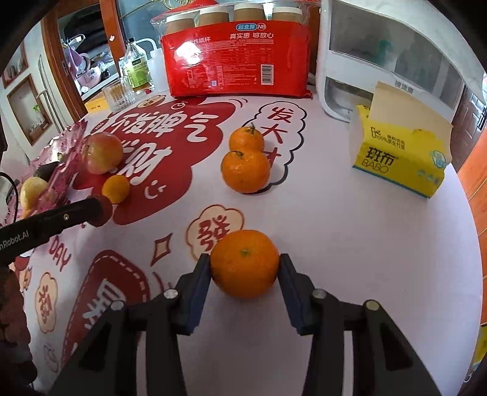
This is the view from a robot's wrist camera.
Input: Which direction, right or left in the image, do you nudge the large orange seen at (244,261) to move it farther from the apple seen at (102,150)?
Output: right
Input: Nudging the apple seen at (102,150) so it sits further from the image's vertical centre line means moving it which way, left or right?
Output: left
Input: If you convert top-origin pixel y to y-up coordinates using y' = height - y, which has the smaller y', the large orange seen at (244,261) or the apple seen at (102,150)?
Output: the large orange
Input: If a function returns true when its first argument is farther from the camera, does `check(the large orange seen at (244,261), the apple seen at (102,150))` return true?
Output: no
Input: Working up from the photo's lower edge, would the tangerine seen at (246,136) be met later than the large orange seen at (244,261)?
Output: yes
